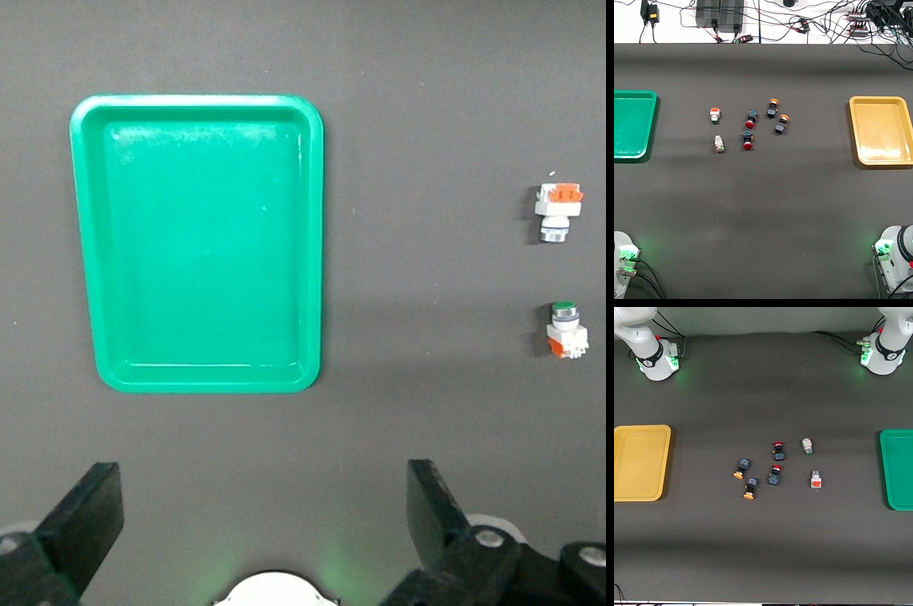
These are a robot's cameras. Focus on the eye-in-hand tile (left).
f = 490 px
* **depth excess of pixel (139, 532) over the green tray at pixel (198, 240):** 4 inches.
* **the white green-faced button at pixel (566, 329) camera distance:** 22 inches.
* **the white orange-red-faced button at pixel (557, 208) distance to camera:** 21 inches.
